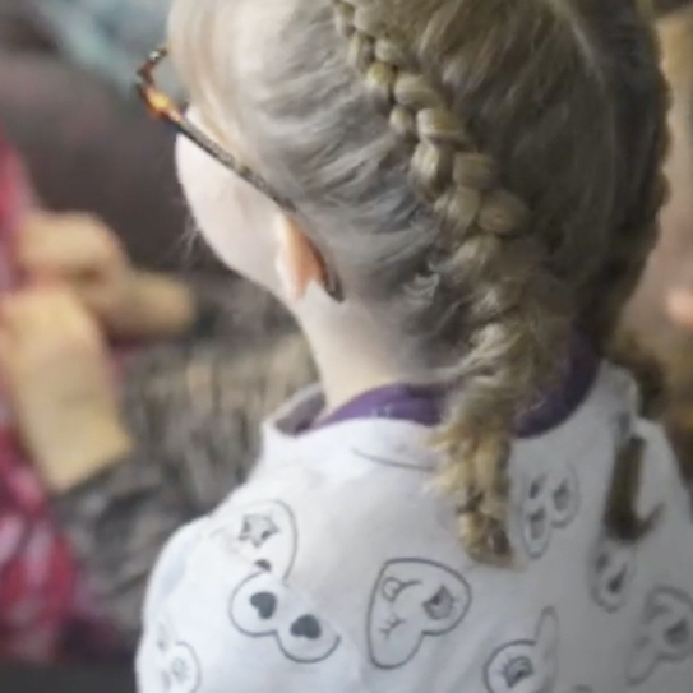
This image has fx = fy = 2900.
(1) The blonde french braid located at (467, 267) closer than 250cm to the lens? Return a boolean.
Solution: true
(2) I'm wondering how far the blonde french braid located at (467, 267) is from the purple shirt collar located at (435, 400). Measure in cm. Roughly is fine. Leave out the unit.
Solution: 8
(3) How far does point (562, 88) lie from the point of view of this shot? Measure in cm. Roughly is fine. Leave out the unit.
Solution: 100
